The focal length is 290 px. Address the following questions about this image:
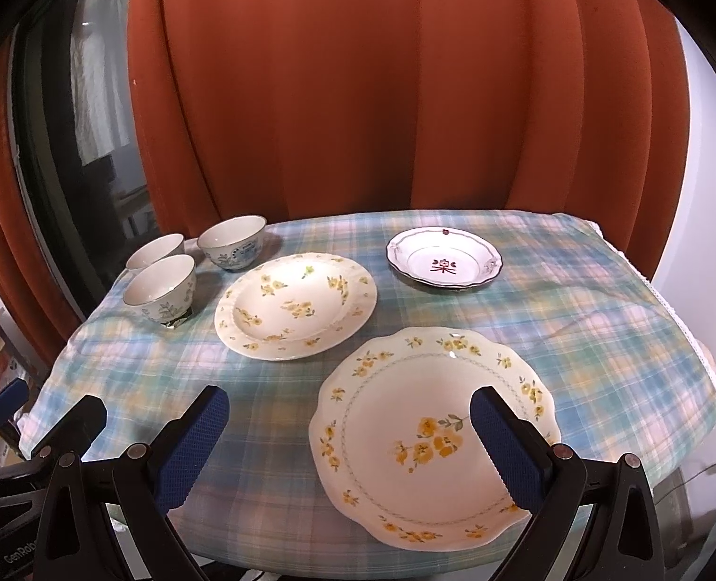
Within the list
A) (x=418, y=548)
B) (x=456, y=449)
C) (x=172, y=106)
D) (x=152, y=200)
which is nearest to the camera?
(x=418, y=548)

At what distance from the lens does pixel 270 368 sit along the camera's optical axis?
29.8cm

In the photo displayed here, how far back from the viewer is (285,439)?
23.0 cm

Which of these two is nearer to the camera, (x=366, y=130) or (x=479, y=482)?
(x=479, y=482)

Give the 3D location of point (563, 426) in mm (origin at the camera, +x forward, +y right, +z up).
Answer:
(209, 203, -129)

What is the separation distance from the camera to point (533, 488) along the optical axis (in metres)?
0.054

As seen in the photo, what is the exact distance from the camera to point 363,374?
0.260 meters

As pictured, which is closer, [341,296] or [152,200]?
[341,296]

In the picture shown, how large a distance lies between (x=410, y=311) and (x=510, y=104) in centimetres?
47.6

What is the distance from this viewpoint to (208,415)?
0.083 m

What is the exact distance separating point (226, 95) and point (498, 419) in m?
0.598

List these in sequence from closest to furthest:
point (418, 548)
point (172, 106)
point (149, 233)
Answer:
point (418, 548), point (172, 106), point (149, 233)

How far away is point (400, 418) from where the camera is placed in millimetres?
236

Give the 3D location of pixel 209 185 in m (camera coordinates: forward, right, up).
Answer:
(0.529, -0.310, 0.227)

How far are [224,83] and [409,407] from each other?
58.9cm

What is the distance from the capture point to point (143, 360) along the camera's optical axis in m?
0.307

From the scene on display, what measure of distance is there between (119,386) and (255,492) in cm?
24.7

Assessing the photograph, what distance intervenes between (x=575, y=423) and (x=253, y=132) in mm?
656

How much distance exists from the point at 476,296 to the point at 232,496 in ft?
1.206

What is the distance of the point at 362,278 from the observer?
0.365m

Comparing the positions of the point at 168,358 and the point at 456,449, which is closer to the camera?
the point at 456,449

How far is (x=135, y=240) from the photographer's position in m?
1.365

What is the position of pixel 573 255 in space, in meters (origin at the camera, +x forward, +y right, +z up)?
(0.453, 0.423, 0.075)
